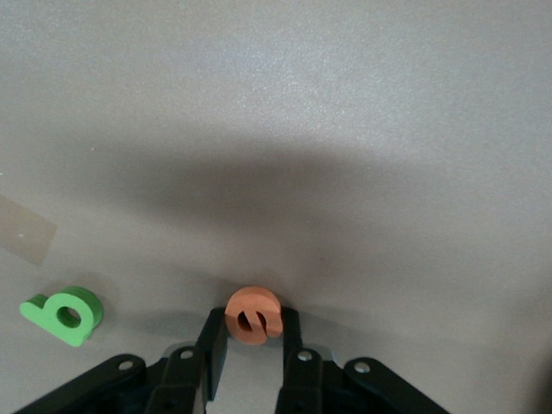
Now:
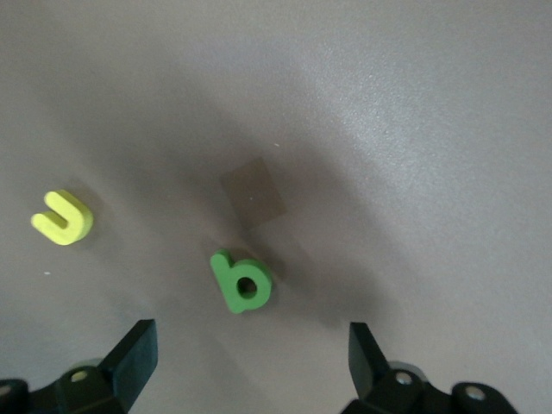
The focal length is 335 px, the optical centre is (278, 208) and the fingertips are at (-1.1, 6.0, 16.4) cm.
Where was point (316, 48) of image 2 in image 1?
out of view
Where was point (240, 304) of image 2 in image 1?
[75, 334]
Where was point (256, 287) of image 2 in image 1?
[76, 311]
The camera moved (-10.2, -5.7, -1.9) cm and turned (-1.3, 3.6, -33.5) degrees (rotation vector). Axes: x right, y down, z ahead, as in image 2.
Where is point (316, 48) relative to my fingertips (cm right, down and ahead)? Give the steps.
Match in image 1: out of view, so can't triangulate
Estimated depth: about 14.9 cm
Right of the camera = (x - centre x) * depth / focal length = (316 - 278) * 14.9 / 335 = 1.7 cm
Down from the camera = (y - centre y) * depth / focal length = (48 - 208) * 14.9 / 335 = -7.1 cm
Offset = (right, down, depth) - fingertips = (1.7, -7.1, 14.9) - (-1.1, 6.0, 16.4) = (2.8, -13.1, -1.5) cm
Between the fingers? no
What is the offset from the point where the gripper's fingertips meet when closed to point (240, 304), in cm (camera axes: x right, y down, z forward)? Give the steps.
Match in image 1: (75, 334)
Lens distortion: small
Without the rotation = (75, 334) rotated by (1.3, -3.6, 33.5) degrees = (11, 187)
Disparity in x = 11 - 240 = -229 px
Pixels from centre = 11 - 278 = -267 px
Depth = (focal length * move right - pixels from centre * move ahead) / disparity = (335 * (-10.2) - (-267) * (-1.9)) / (-229) = (-3417 - 507.3) / (-229) = -3924.3 / (-229) = 17.1 cm
Right of the camera = (x - centre x) * depth / focal length = (240 - 278) * 17.1 / 335 = -1.9 cm
Down from the camera = (y - centre y) * depth / focal length = (304 - 208) * 17.1 / 335 = 4.9 cm
Offset = (right, down, depth) - fingertips = (-1.9, 4.9, 17.1) - (-1.1, 6.0, 16.4) = (-0.8, -1.1, 0.7) cm
Between the fingers? maybe
